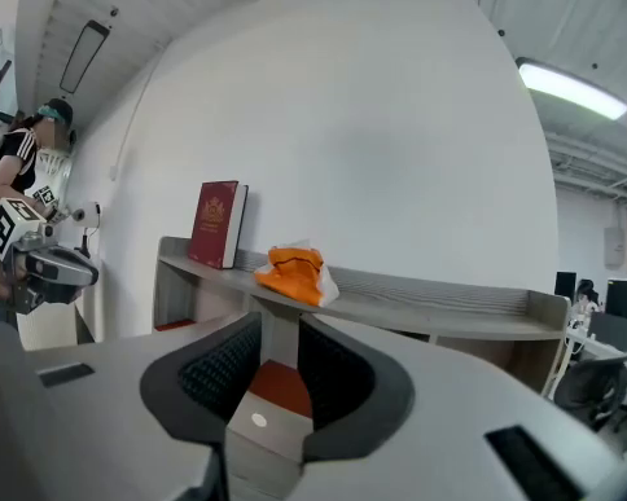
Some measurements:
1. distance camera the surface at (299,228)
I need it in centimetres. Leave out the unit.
46.1
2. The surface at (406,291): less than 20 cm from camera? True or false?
False
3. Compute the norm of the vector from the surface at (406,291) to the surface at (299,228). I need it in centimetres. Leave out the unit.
26.9
